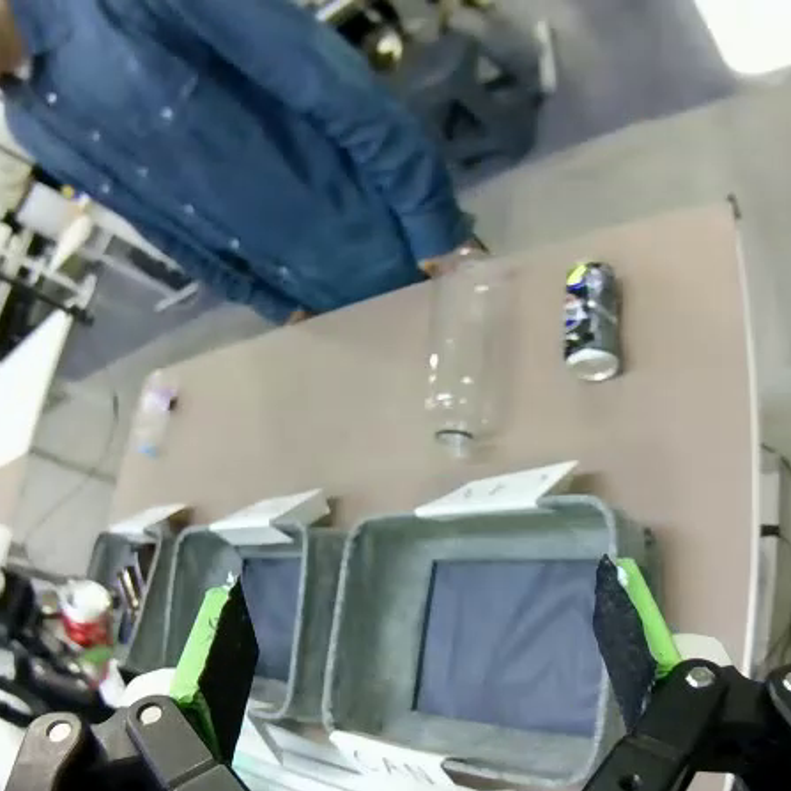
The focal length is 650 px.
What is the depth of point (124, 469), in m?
1.279
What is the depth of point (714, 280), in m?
0.572
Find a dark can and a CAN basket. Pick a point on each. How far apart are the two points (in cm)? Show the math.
Dark can: pixel (591, 319), depth ≈ 60.3 cm
CAN basket: pixel (521, 657), depth ≈ 57.2 cm
Difference in the image plane ≈ 32.8 cm
Depth difference = 60.3 − 57.2 = 3.1 cm
Straight-line distance = √(difference in the image plane² + depth difference²) = √(32.8² + 3.1²) = 32.9 cm
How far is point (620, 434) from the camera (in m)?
0.590
